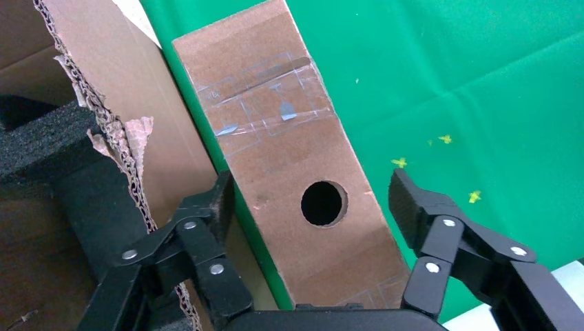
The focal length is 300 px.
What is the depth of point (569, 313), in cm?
7.4
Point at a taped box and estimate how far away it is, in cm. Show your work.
Position in the image: (246, 60)
Edges: (242, 192), (349, 144)
Apparent span = √((349 − 242)² + (192 − 144)²) = 117 px
Actual span ≈ 5.3 cm
Distance = focal length × actual span ÷ apparent span = 300 × 5.3 ÷ 117 = 13.6 cm
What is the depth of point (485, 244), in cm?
10.2
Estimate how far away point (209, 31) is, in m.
0.134
